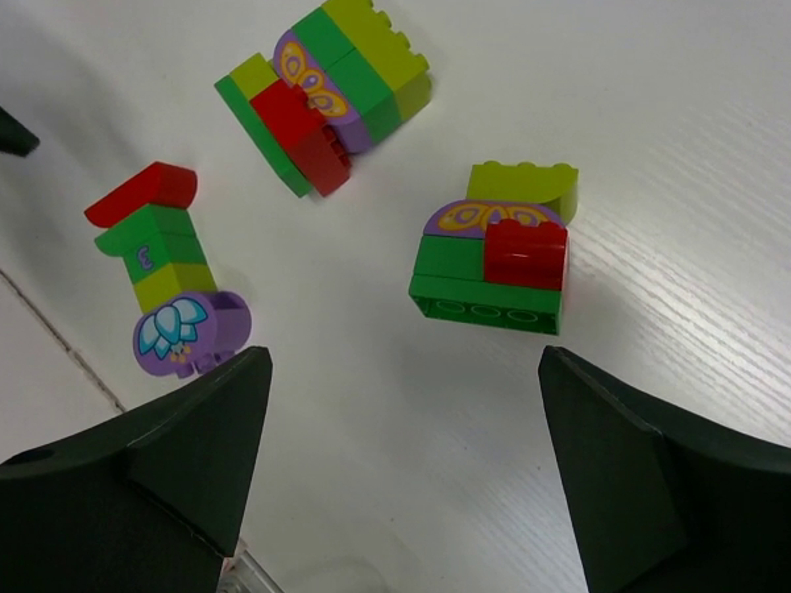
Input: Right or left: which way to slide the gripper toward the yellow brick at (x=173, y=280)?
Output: Pretty sure it's left.
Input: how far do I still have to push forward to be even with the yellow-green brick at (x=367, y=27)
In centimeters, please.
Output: 18.1 centimeters ahead.
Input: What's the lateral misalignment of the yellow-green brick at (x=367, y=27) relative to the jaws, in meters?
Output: 0.018 meters to the left to line up with the yellow-green brick at (x=367, y=27).
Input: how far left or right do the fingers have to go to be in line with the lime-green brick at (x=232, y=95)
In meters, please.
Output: For the lime-green brick at (x=232, y=95): 0.085 meters to the left.
